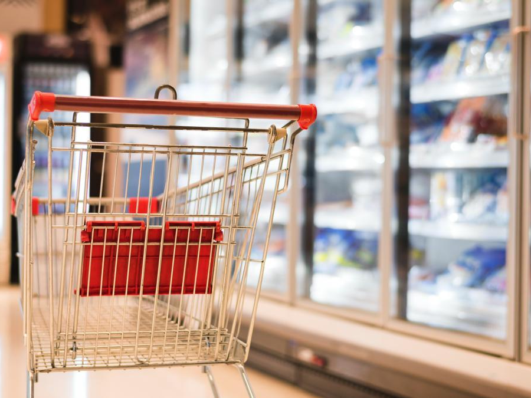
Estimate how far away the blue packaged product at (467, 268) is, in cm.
320.3
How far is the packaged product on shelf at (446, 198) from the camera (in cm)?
331.4
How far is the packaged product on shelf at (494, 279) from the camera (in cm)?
309.0
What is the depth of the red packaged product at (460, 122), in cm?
323.0
